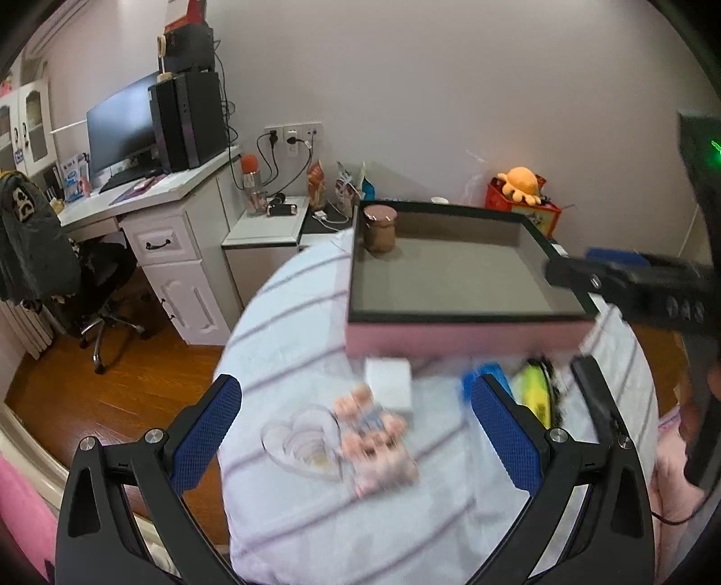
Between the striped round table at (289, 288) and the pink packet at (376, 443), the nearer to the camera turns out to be the pink packet.
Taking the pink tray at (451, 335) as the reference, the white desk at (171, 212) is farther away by 0.440 m.
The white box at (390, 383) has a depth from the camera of 0.220 m.
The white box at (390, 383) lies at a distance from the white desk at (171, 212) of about 0.805 m.
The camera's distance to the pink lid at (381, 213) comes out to 0.364 m.
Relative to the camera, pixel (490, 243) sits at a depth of 0.409 m.
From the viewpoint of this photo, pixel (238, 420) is 0.207 m away.
